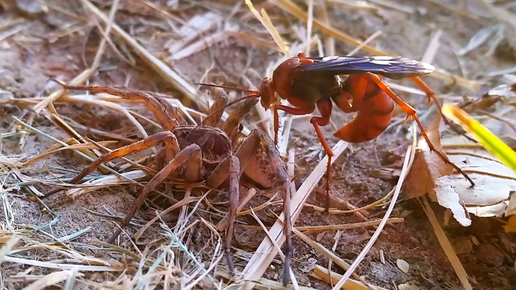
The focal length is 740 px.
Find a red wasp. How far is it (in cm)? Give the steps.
Pixel: (354, 88)
Endpoints: (197, 83), (439, 106)
Size in the image = √((439 − 197)² + (106 − 83)²) = 243 px
Real size ≈ 3.7 cm
Depth = focal length × real size / size in the image = 740 × 3.7 / 243 = 11.3 cm
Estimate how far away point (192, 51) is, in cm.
14.8
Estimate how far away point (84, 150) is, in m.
0.120
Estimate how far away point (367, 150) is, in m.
0.129
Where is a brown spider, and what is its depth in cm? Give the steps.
Pixel: (202, 156)
Endpoints: (58, 81), (289, 195)
Size in the image = √((289 − 58)² + (195 − 81)²) = 258 px
Real size ≈ 3.9 cm
Depth = focal length × real size / size in the image = 740 × 3.9 / 258 = 11.2 cm
